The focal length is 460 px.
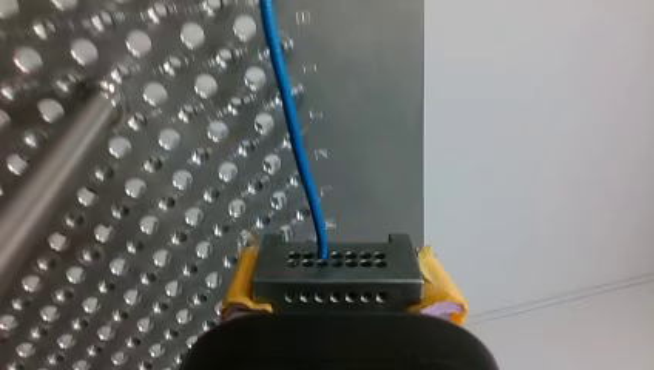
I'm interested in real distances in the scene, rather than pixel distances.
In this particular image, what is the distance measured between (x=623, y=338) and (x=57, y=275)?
129.9 cm

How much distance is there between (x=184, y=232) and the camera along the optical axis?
0.220 metres

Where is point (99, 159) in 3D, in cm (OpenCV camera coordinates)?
(-9.6, -1.6, 19.5)

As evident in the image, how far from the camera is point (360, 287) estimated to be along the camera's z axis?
111 mm

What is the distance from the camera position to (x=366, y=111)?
206 millimetres

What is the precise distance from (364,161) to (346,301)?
11.5 cm

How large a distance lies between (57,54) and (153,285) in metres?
0.114

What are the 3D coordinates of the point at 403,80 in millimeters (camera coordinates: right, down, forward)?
(32, -51, 202)

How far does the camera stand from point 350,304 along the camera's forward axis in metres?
0.114

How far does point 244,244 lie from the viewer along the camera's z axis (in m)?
0.230

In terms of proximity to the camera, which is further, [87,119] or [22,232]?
[87,119]

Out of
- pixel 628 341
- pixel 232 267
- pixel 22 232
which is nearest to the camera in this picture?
pixel 22 232

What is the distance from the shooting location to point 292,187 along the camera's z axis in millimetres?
218

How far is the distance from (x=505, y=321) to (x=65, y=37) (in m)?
1.269

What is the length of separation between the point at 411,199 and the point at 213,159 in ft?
0.324

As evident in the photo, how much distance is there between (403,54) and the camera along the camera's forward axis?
196mm

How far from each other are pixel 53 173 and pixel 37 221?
20mm

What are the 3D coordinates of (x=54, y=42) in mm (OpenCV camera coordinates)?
(-100, -57, 170)

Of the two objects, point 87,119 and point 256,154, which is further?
point 256,154

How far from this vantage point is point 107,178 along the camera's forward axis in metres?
0.199

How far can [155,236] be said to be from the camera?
218 mm

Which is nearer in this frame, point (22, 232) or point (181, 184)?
point (22, 232)

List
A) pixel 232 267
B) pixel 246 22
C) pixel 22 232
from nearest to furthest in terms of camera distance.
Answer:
pixel 22 232
pixel 246 22
pixel 232 267
